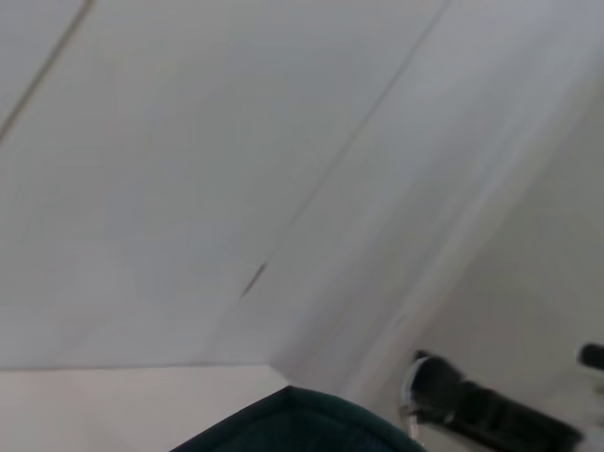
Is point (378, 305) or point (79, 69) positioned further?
point (378, 305)

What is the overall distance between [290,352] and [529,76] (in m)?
0.612

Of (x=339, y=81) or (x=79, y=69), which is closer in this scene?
(x=79, y=69)

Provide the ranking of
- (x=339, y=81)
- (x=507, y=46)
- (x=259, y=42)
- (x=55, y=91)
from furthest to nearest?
(x=507, y=46) → (x=339, y=81) → (x=259, y=42) → (x=55, y=91)

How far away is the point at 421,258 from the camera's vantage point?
1.171 m

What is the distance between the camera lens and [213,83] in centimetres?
43.6

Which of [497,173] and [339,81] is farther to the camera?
[497,173]

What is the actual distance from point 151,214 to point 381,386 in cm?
133.5

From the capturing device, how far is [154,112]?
1.344ft

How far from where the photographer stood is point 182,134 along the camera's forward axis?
0.443m

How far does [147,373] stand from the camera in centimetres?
60.0

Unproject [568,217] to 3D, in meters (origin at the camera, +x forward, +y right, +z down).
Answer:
(1.630, 0.732, -0.024)

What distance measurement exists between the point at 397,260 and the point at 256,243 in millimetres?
486

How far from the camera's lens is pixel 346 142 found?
64.1cm

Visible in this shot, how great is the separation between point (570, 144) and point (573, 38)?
0.624m

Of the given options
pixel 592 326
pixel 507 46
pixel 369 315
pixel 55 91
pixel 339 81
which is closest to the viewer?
pixel 55 91

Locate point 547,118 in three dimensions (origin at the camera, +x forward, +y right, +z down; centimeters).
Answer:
(129.5, 53.5, -23.5)

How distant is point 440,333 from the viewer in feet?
5.494

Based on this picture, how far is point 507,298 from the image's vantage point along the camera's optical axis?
1647 millimetres

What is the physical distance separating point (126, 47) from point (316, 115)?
0.235m

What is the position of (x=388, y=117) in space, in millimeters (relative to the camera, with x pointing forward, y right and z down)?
(682, 100, -127)

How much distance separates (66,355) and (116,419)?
69 millimetres

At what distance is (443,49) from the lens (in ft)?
2.251
